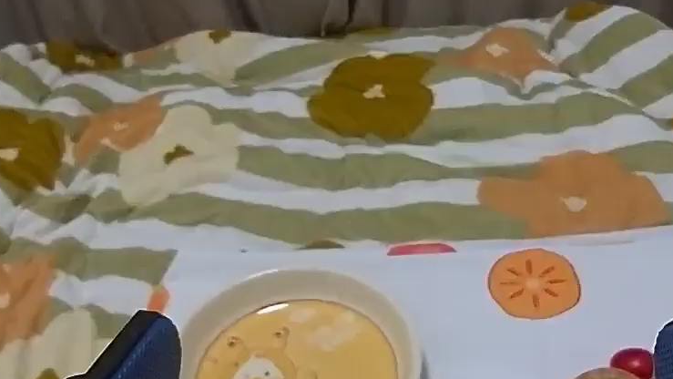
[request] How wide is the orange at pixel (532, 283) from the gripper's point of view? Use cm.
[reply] 8.3
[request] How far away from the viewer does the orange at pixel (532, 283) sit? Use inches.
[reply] 19.0
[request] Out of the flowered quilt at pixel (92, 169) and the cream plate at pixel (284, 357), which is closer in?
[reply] cream plate
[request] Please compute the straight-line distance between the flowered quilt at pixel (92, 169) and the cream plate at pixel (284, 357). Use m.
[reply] 0.763
